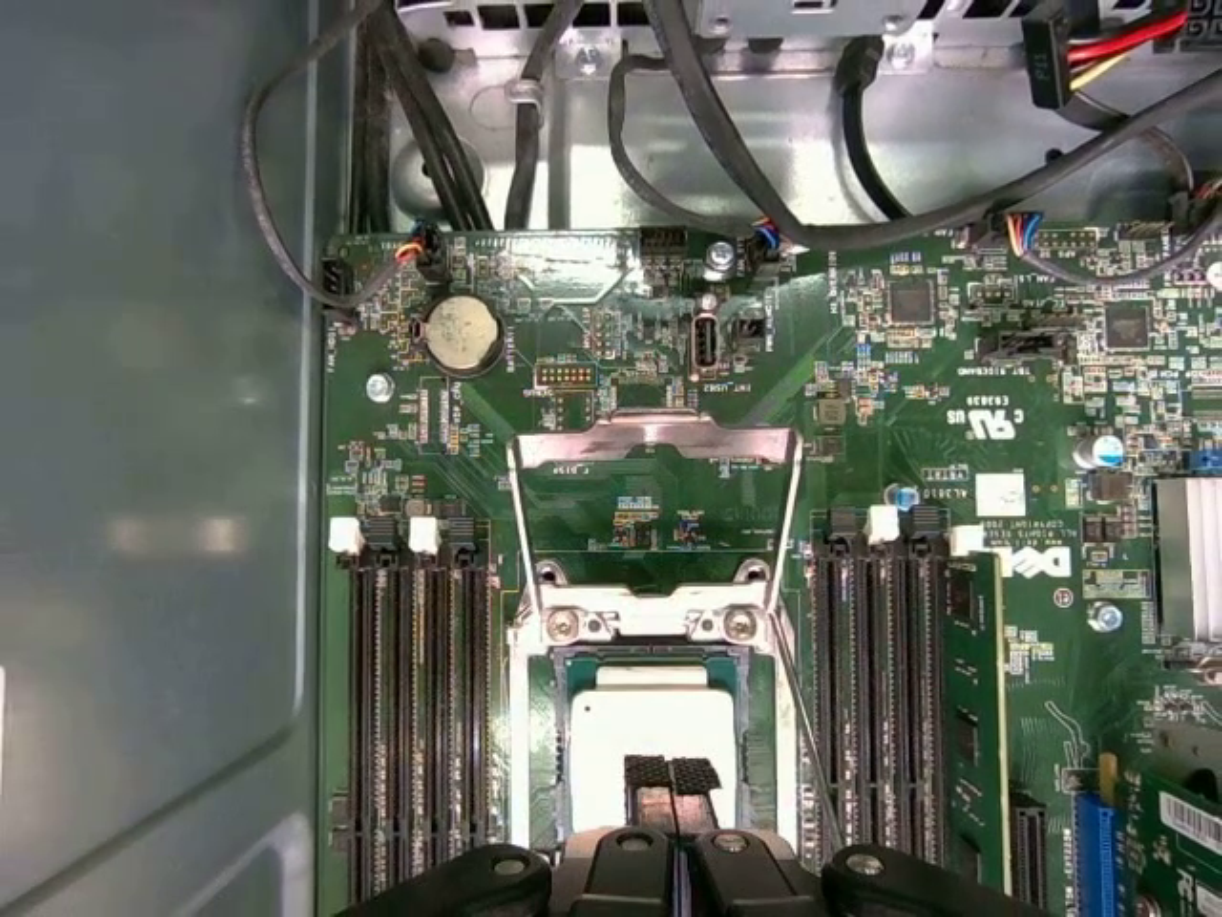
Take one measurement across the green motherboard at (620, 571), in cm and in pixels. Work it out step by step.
Real size ≈ 22.7 cm
Opposite edges: (322, 570), (1168, 574)
Size in pixels = √((1168 - 322)² + (574 - 570)²) = 846 px
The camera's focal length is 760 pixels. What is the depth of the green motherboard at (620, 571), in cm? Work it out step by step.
Distance from the camera = focal length · real size / size in pixels = 760 · 22.7 / 846 = 20.4 cm
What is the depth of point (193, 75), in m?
0.152
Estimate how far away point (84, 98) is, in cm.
12.0
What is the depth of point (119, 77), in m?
0.129
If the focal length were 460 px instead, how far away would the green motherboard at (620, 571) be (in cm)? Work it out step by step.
Distance from the camera = focal length · real size / size in pixels = 460 · 22.7 / 846 = 12.3 cm
